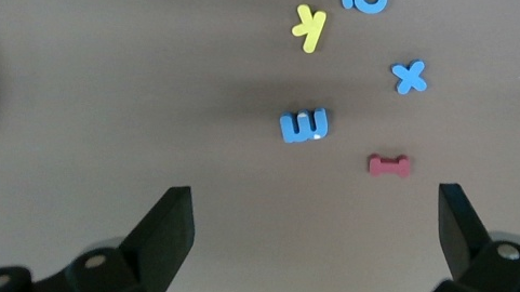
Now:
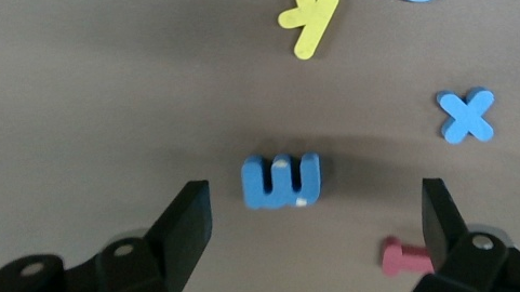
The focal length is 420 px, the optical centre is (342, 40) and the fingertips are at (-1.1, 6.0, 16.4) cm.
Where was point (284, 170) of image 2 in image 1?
[305, 118]
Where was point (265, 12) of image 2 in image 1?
[283, 26]
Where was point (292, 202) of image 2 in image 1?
[311, 137]
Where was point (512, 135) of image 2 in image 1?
[439, 86]
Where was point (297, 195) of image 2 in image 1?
[314, 132]
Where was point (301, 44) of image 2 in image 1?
[306, 44]
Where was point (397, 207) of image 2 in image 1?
[375, 134]
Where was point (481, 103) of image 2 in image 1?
[417, 68]
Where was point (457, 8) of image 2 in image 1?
[396, 14]
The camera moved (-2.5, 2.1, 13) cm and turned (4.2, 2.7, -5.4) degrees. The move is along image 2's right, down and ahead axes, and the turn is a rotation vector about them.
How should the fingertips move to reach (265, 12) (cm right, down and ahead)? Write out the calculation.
Match in image 1: (283, 26)
Lens distortion: small
Without the rotation = (283, 26) rotated by (-4.2, -2.7, 5.4) degrees = (263, 50)
Parallax in y = 50 − 12 = 38 px
Pixels from centre = 50 − 40 = 10 px
Depth = (focal length × move down − pixels from centre × move ahead) / parallax = (420 × 2.1 − 10 × 13) / 38 = (882 − 130) / 38 = 752 / 38 = 19.8 cm
Right of the camera = (x − centre x) × depth / focal length = (265 − 342) × 19.8 / 420 = -3.6 cm
Down from the camera = (y − centre y) × depth / focal length = (12 − 40) × 19.8 / 420 = -1.3 cm
From the fingertips = (right, down, depth) − fingertips = (-3.6, -1.3, 19.8) − (-1.1, 6.0, 16.4) = (-2.5, -7.3, 3.4) cm
If I closed now, would that point be between the fingertips? no
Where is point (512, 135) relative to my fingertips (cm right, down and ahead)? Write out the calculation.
Match in image 1: (439, 86)
Lens distortion: small
Without the rotation = (439, 86) rotated by (-4.2, -2.7, 5.4) degrees = (413, 125)
Parallax in x = 413 − 512 = -99 px
Pixels from centre = 413 − 342 = 71 px
Depth = (focal length × move right − pixels from centre × move ahead) / parallax = (420 × (-2.5) − 71 × 13) / (-99) = (-1050 − 923) / (-99) = -1973 / (-99) = 19.9 cm
Right of the camera = (x − centre x) × depth / focal length = (512 − 342) × 19.9 / 420 = 8.1 cm
Down from the camera = (y − centre y) × depth / focal length = (135 − 40) × 19.9 / 420 = 4.5 cm
From the fingertips = (right, down, depth) − fingertips = (8.1, 4.5, 19.9) − (-1.1, 6.0, 16.4) = (9.2, -1.5, 3.5) cm
If I closed now, would that point be between the fingertips? no
